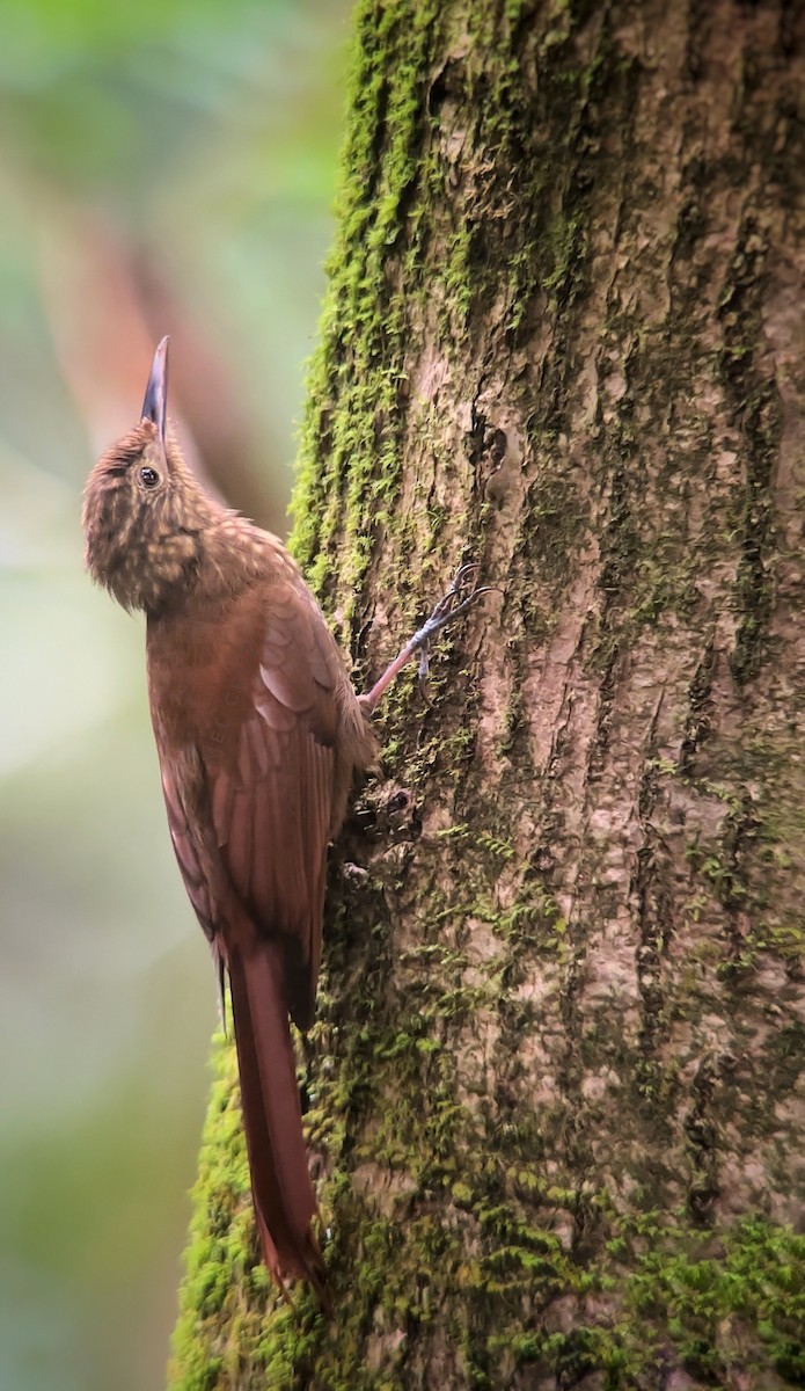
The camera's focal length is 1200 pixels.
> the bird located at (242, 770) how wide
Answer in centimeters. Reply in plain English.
Just about 4.2cm.
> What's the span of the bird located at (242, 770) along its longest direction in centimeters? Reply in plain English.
Probably 19.7cm.
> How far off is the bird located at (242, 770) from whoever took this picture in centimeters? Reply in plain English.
Its depth is about 24.0cm.
